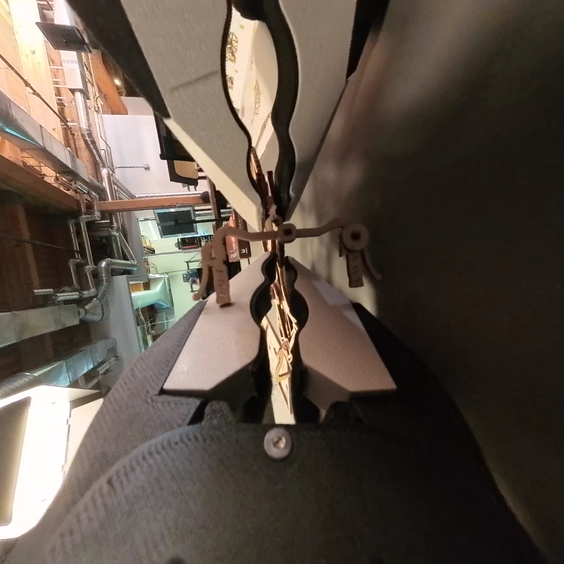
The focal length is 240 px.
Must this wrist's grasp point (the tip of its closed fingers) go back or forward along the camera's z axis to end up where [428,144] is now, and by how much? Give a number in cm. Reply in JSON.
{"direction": "back", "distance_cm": 8.2}

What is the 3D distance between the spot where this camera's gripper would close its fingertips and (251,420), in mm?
122

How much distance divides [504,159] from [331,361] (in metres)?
0.07

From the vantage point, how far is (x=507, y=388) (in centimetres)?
6.0

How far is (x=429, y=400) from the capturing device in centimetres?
6.2

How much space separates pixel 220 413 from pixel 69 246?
5721 millimetres

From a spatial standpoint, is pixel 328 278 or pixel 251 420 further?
pixel 251 420

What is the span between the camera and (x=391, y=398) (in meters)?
0.06

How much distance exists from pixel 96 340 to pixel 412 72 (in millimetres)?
5662

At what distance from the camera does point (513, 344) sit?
0.189 ft

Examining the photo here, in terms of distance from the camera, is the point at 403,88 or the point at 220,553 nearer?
the point at 220,553

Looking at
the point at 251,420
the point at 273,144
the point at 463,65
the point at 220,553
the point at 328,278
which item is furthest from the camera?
the point at 273,144

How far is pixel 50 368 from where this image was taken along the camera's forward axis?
2748mm

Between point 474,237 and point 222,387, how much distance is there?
78 millimetres

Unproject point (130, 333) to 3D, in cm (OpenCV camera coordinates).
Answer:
(-292.8, 99.9, 458.5)

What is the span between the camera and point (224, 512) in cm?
4.1

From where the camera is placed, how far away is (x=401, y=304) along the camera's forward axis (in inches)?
3.56

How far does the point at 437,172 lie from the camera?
0.07 meters

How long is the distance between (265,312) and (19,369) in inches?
186.12

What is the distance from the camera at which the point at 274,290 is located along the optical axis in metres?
0.15

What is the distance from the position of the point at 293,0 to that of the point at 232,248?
0.50 metres

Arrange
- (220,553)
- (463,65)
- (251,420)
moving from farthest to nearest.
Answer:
1. (251,420)
2. (463,65)
3. (220,553)

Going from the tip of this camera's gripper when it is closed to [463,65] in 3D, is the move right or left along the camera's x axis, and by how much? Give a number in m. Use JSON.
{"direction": "right", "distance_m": 0.044}

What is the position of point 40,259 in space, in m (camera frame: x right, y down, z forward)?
(-3.744, -0.349, 3.676)

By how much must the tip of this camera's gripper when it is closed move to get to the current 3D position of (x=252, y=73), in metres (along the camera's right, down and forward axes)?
(-0.028, -0.185, 0.075)

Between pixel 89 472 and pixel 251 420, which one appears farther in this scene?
pixel 251 420

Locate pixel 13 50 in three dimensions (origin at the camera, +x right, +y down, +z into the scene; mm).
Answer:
(-4392, -3777, 3868)
